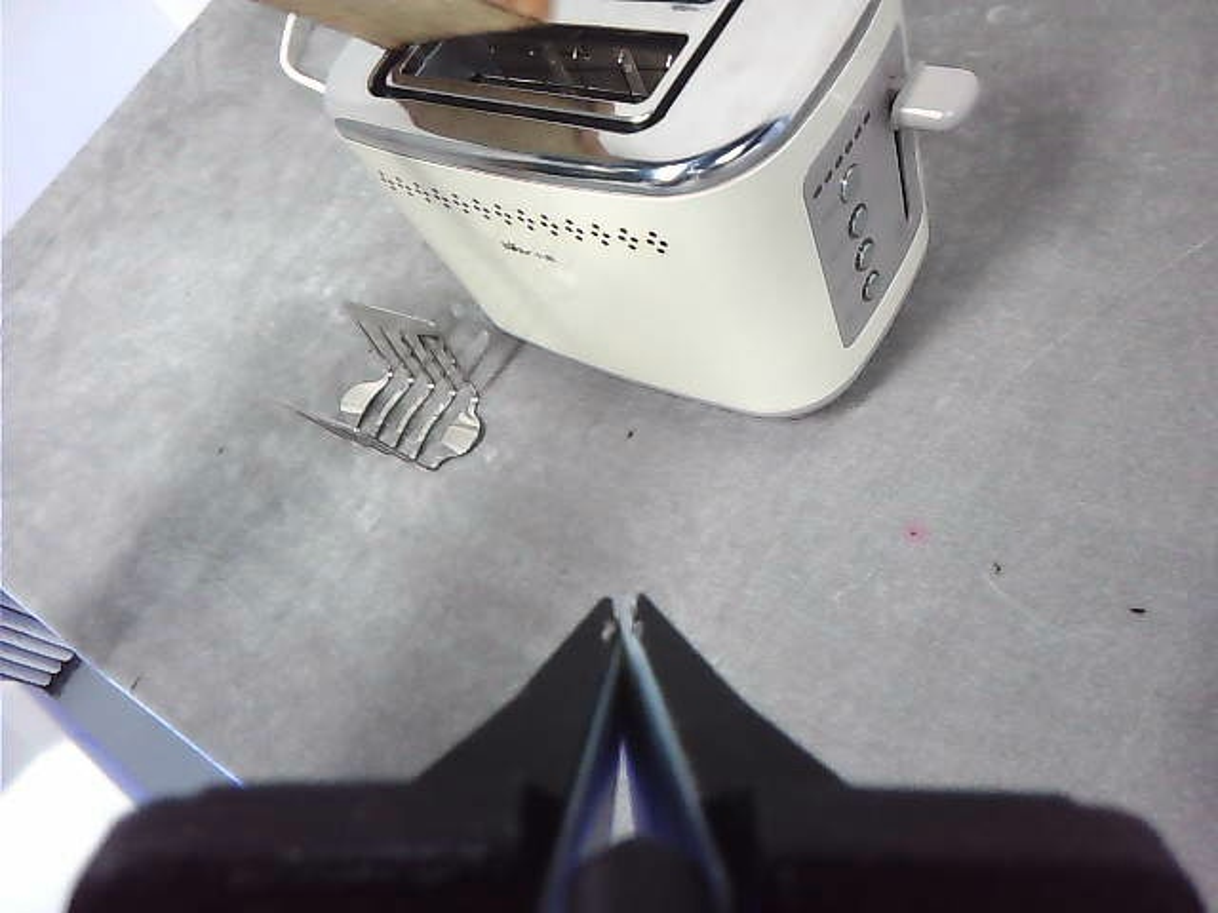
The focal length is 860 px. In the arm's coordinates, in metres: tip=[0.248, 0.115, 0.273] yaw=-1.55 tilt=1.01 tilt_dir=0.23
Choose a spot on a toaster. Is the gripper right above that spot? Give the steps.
Toaster: at (667, 212)
Spot straight below the gripper: (832, 903)
Offset right in the picture ≈ -0.014 m
Offset up in the picture ≈ 0.200 m
Picture right, in the arm's axes = (cos(yaw), sin(yaw)) = (cos(-1.55), sin(-1.55)) = (0.021, -1.000)
Picture up, in the arm's axes = (-sin(yaw), cos(yaw)) = (1.000, 0.021)
Move = offset right · picture right + offset up · picture up = -0.014 · (0.021, -1.000) + 0.200 · (1.000, 0.021) = (0.200, 0.018) m
New position = tip + move = (0.248, 0.115) + (0.200, 0.018) = (0.448, 0.133) m
Distance to move = √(0.200² + 0.018²) = 0.201 m
Lined up (within 0.02 m)? 0.201 ≥ 0.02, so no
